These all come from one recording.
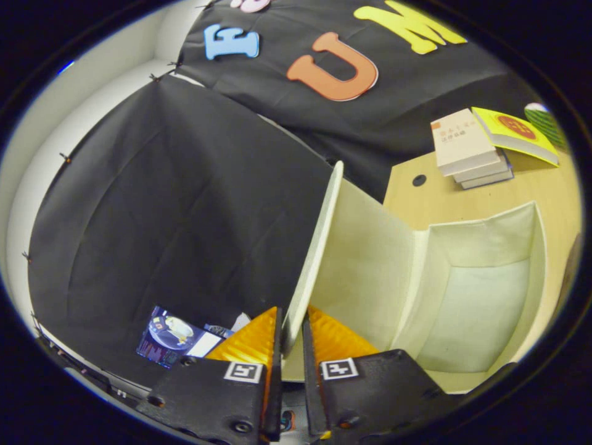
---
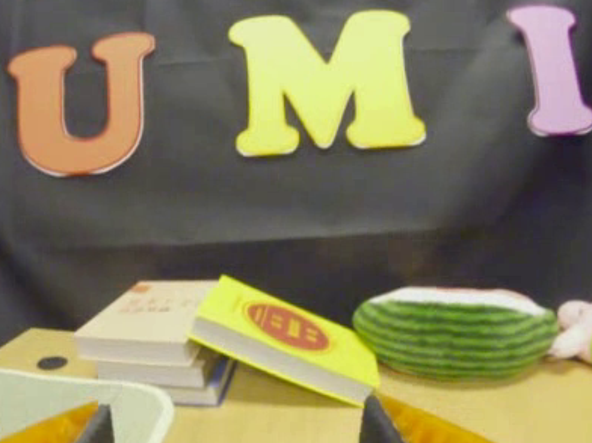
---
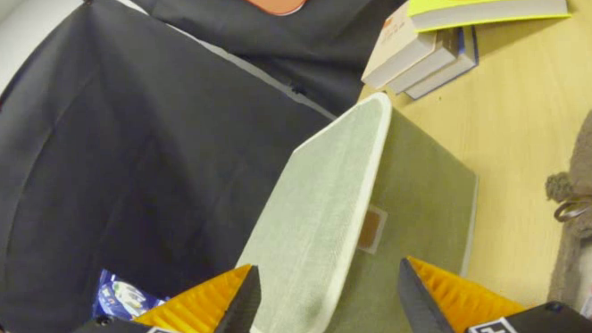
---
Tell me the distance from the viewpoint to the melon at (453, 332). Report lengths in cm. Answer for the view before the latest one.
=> 61.9
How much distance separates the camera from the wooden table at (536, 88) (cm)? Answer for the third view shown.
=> 26.0
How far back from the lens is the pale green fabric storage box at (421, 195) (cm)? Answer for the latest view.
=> 24.0
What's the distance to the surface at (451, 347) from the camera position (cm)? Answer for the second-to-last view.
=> 62.0
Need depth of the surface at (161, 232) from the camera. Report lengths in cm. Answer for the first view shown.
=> 71.8
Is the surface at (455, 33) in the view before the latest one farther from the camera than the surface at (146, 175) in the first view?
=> Yes.
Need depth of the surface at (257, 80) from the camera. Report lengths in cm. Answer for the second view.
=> 90.3
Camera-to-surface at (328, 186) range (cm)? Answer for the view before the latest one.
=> 91.8
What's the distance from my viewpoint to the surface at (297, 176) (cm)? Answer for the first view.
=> 90.4
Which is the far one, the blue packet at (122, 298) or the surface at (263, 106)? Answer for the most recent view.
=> surface at (263, 106)
